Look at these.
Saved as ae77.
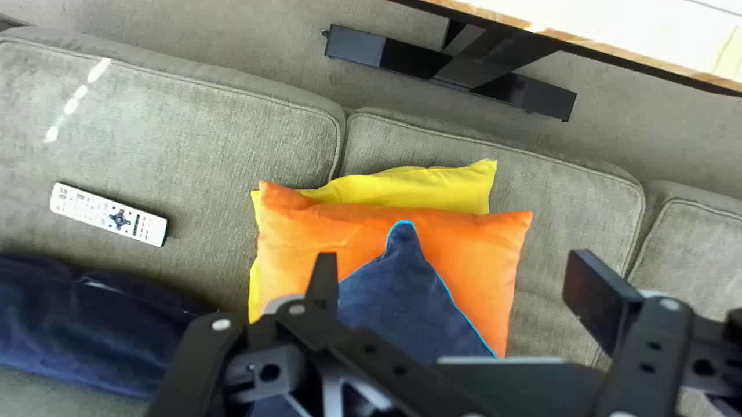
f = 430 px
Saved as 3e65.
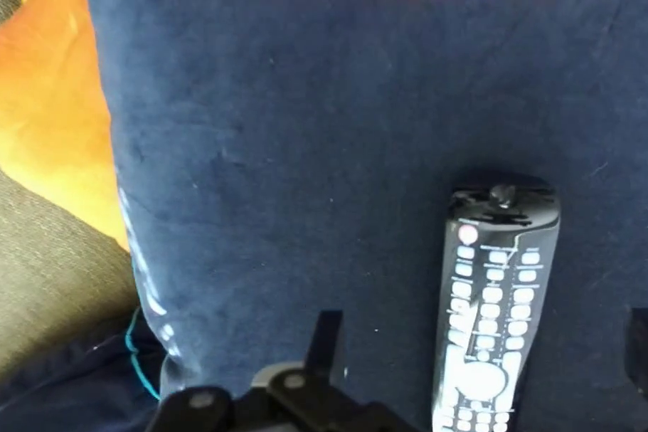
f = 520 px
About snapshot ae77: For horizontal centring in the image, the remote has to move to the right.
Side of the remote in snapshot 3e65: right.
